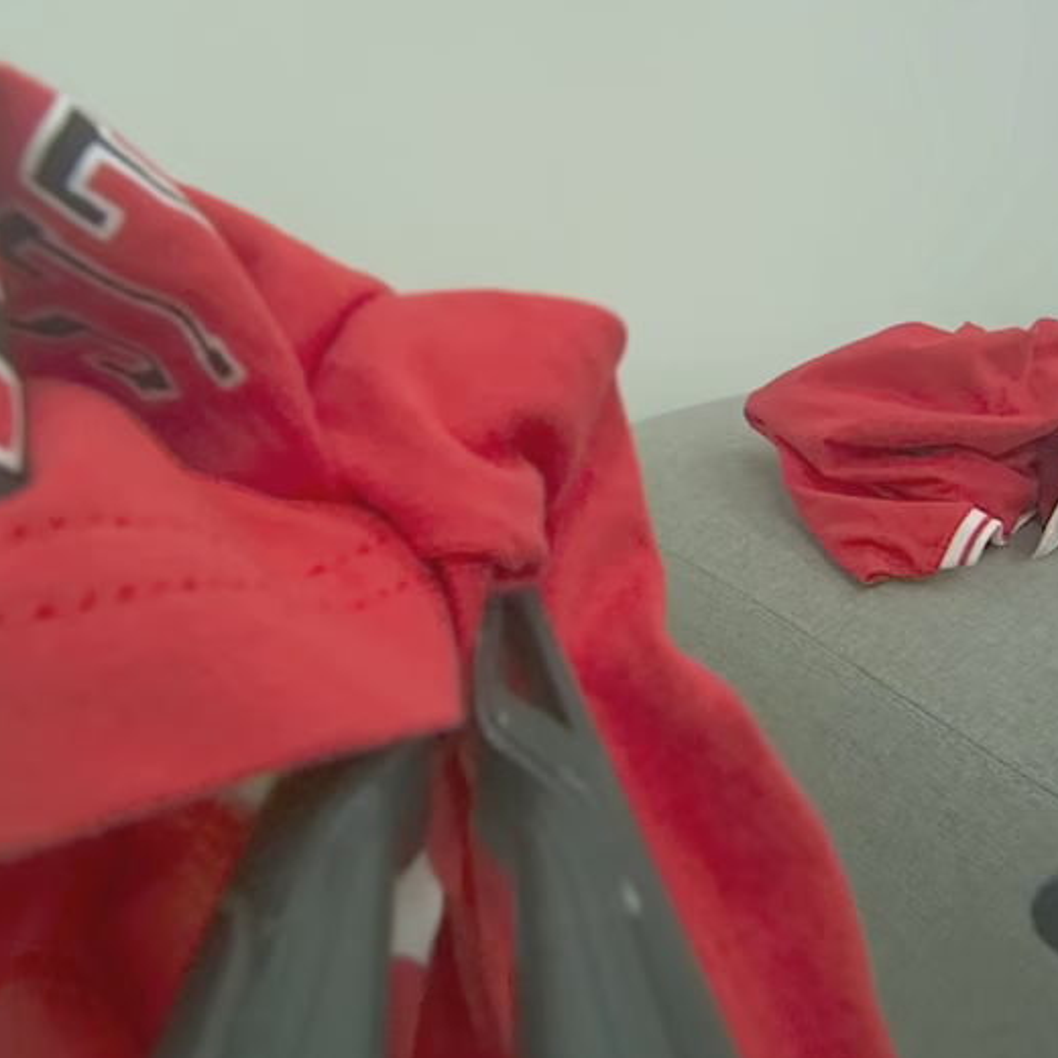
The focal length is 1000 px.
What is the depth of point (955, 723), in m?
0.451
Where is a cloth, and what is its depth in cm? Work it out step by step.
Position in the image: (963, 432)
Opposite edges: (948, 333), (986, 547)
Apparent size = sqrt((986 - 948)^2 + (547 - 333)^2) = 217 px
True size ≈ 11.6 cm
Distance = focal length * true size / apparent size = 1000 * 11.6 / 217 = 53.5 cm
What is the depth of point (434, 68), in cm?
59.9
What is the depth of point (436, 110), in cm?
61.1
